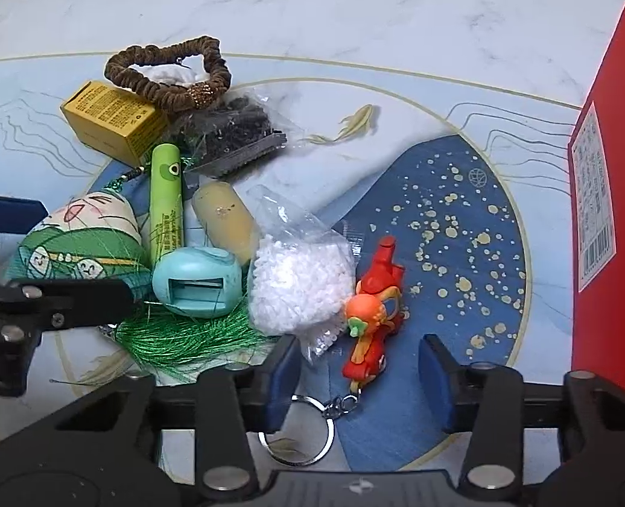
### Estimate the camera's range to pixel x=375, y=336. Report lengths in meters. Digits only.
0.169

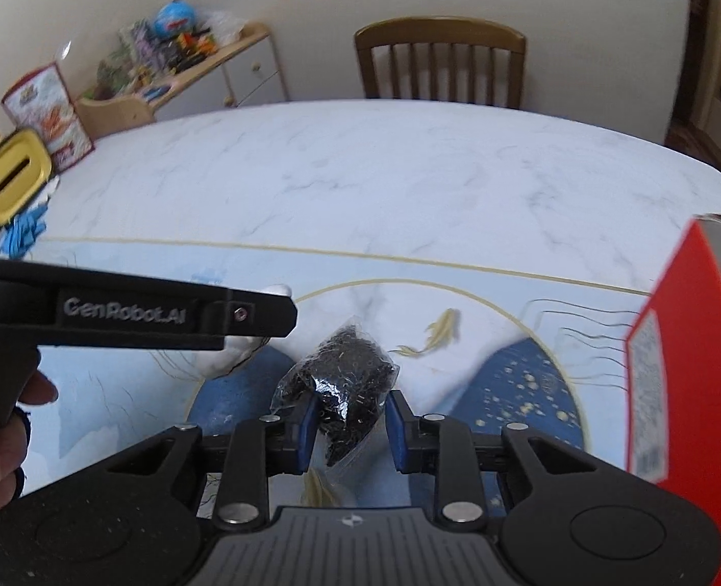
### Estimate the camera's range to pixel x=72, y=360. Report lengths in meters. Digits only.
0.265

